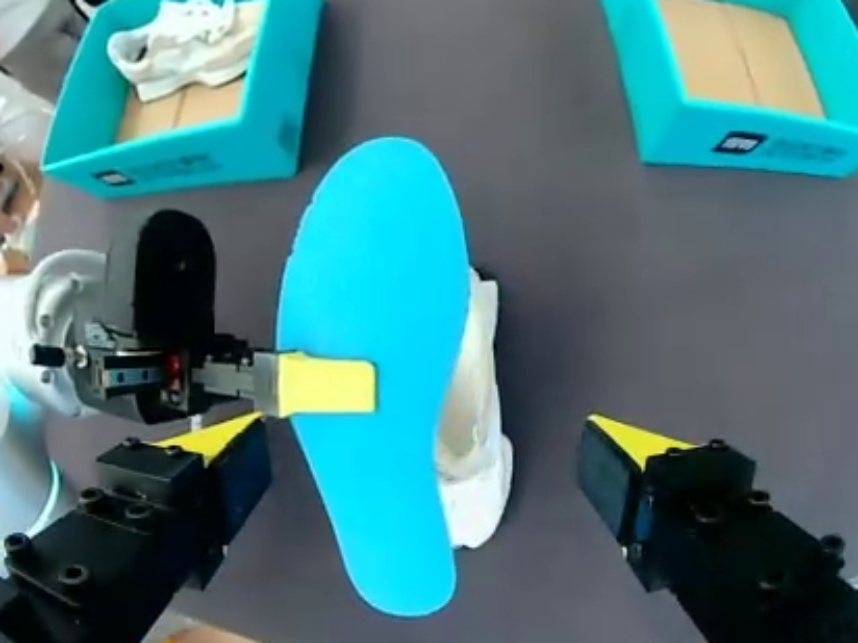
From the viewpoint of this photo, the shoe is 33.8 centimetres away.
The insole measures 8.2 centimetres across.
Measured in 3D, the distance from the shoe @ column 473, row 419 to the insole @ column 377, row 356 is 18.7 centimetres.
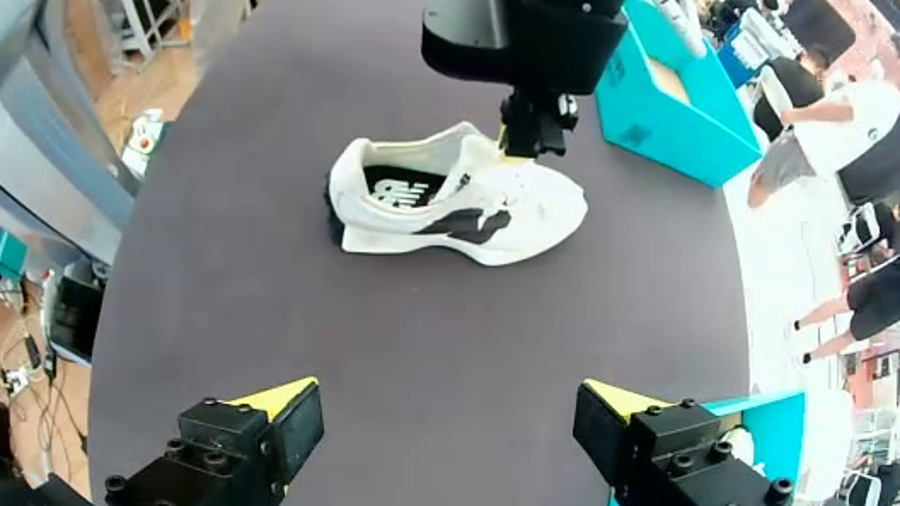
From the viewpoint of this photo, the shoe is 31.9 centimetres away.
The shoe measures 12.9 centimetres across.
